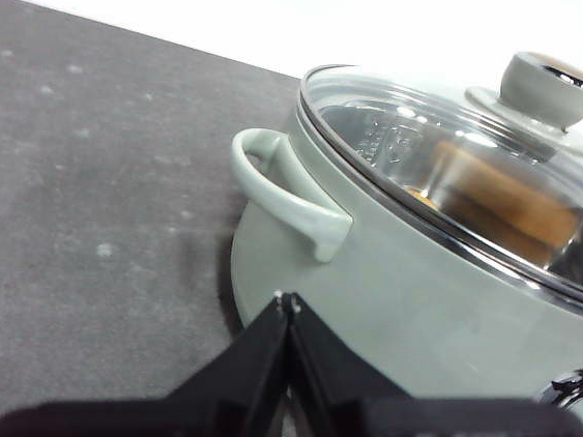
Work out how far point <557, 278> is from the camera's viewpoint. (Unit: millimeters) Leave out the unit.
165
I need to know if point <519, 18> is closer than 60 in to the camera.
yes
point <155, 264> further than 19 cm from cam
yes
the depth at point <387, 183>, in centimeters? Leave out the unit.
18.0
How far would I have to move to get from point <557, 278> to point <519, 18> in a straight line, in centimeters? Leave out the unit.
80.4
